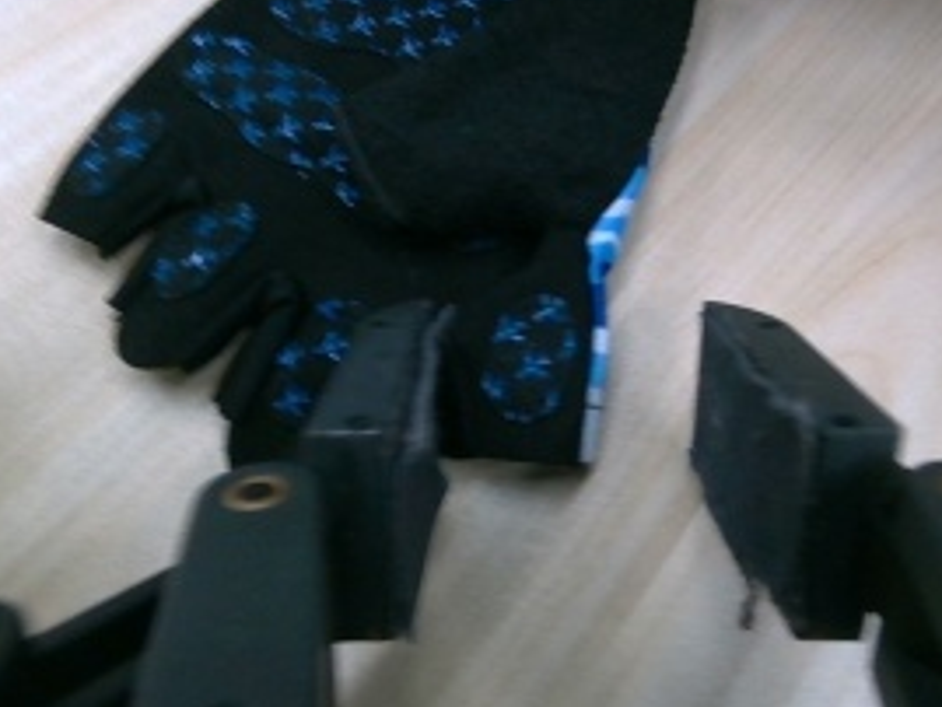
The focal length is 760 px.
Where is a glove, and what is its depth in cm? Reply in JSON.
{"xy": [369, 148], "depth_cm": 11.9}
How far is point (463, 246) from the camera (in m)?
0.115
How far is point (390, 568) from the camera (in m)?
0.071
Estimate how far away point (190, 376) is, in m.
0.112
